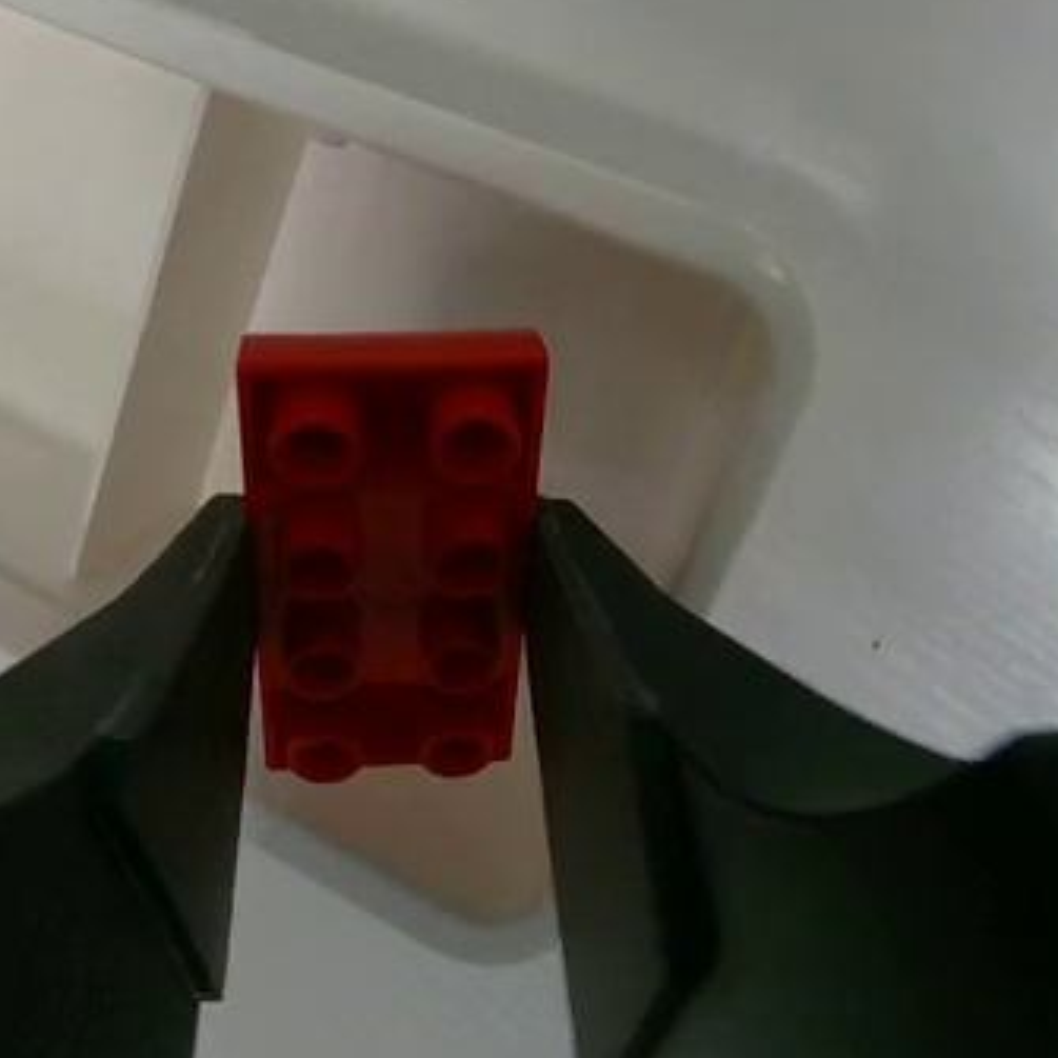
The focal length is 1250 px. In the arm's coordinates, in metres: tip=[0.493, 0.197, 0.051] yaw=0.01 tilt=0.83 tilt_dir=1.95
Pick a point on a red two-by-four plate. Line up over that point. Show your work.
Red two-by-four plate: pixel (393, 443)
Where the gripper would land: (391, 527)
Offset right in the image: about 0.008 m
Offset up in the image: about 0.013 m
Image right, in the arm's axes = (cos(yaw), sin(yaw)) = (cos(0.01), sin(0.01)) = (1.000, 0.010)
Image up, in the arm's axes = (-sin(yaw), cos(yaw)) = (-0.010, 1.000)
Move = offset right * image right + offset up * image up = 0.008 * (1.000, 0.010) + 0.013 * (-0.010, 1.000) = (0.008, 0.013) m
Target = tip + move = (0.493, 0.197) + (0.008, 0.013) = (0.501, 0.210) m
Distance to move = sqrt(0.008^2 + 0.013^2) = 0.015 m
Lined up to begin with (within 0.02 m)? 0.015 < 0.02, so yes
